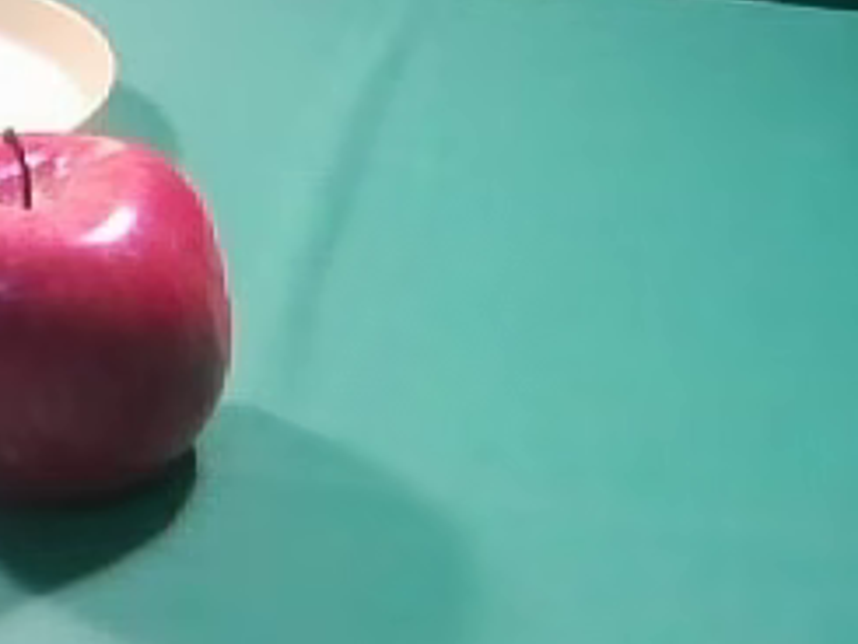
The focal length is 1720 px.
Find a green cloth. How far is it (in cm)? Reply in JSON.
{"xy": [849, 495], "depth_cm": 40.8}
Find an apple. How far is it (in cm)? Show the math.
Pixel: (40, 271)
Edge pixels: (18, 133), (73, 500)
Apparent size = sqrt((73 - 18)^2 + (500 - 133)^2) = 371 px
Physical size: about 7.7 cm
Depth = focal length * physical size / apparent size = 1720 * 7.7 / 371 = 35.7 cm
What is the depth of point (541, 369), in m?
0.444
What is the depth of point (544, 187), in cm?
52.9
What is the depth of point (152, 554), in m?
0.372
